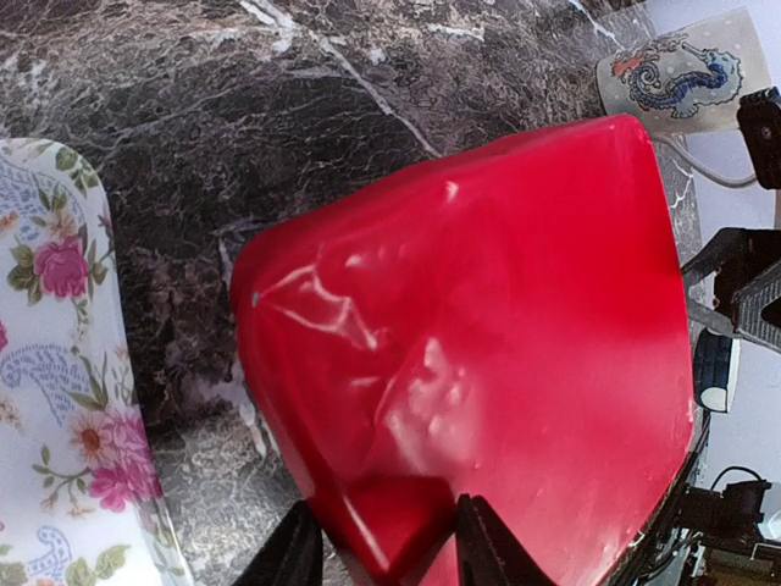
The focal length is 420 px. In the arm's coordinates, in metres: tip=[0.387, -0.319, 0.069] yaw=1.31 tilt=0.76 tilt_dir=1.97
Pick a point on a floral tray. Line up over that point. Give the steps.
Floral tray: at (86, 521)
Going straight down, the gripper lands at: (390, 516)
Gap right in the picture ~ -0.073 m
Gap up in the picture ~ -0.012 m
Picture right, in the arm's axes = (cos(yaw), sin(yaw)) = (cos(1.31), sin(1.31)) = (0.258, 0.966)
Picture up, in the arm's axes = (-sin(yaw), cos(yaw)) = (-0.966, 0.258)
Move = gap right * picture right + gap up * picture up = -0.073 * (0.258, 0.966) + (-0.012) * (-0.966, 0.258) = (-0.007, -0.074) m
New position = tip + move = (0.387, -0.319) + (-0.007, -0.074) = (0.380, -0.393) m
Length of the move = sqrt((-0.007)**2 + (-0.074)**2) = 0.074 m
Already lined up (within 0.02 m)? 0.074 >= 0.02, so no
